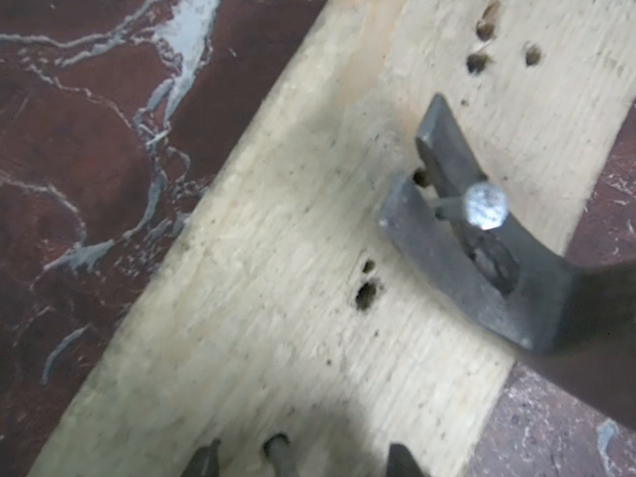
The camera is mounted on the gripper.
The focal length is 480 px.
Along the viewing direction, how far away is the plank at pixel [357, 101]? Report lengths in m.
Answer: Close to 0.11 m.
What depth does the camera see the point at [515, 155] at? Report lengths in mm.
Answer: Depth: 119 mm.
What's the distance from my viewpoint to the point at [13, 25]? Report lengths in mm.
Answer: Roughly 139 mm.
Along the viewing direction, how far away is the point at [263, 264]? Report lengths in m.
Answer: 0.11 m, roughly.
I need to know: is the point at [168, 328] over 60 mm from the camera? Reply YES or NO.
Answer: YES
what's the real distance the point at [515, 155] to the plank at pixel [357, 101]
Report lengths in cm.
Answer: roughly 4 cm
